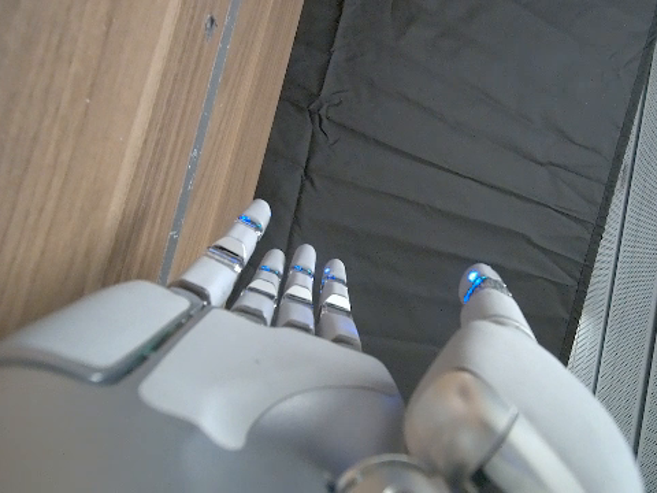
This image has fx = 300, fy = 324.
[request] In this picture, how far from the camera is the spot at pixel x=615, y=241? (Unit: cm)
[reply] around 134.6 cm
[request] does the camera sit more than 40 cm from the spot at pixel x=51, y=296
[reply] no
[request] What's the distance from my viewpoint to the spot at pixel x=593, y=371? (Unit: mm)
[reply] around 1299 mm
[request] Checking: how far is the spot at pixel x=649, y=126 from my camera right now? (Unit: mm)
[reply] around 1277 mm
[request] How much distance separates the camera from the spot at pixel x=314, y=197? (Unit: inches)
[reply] around 24.7 in
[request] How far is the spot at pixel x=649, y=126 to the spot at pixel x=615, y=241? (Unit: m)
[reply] around 0.499 m
